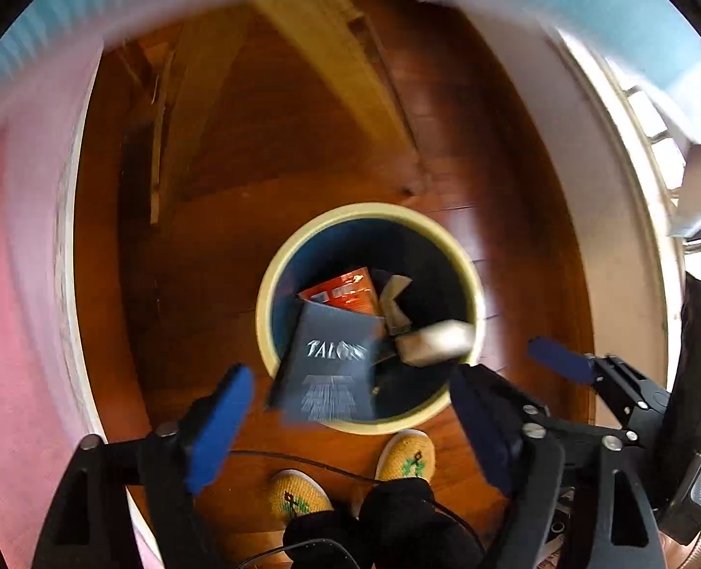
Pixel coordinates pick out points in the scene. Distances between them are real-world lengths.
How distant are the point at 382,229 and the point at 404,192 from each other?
264mm

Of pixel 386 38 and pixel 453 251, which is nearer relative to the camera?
pixel 453 251

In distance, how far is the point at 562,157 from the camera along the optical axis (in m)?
0.515

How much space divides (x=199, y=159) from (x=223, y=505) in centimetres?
70.5

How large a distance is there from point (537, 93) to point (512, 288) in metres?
0.479

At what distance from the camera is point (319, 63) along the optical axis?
0.188 meters

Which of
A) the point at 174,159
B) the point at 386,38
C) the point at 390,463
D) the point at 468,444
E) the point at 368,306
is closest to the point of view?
the point at 174,159

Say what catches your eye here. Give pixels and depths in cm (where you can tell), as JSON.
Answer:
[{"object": "black cable", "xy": [326, 467]}, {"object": "round bin", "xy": [271, 302], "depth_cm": 28.3}, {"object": "dark box", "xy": [329, 365]}]

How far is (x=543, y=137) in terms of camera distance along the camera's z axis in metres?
0.550

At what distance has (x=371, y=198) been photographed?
0.555 metres

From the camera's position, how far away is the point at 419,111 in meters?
0.598

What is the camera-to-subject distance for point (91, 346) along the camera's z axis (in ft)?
0.818

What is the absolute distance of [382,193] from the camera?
1.839ft

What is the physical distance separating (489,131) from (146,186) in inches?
31.45

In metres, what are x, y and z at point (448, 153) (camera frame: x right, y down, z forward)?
(0.216, -0.290, 0.597)

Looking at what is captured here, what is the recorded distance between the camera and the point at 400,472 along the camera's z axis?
18.14 inches

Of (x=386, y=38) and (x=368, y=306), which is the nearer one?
(x=368, y=306)

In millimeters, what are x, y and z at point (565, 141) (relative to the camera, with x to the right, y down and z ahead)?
(477, -319, 485)
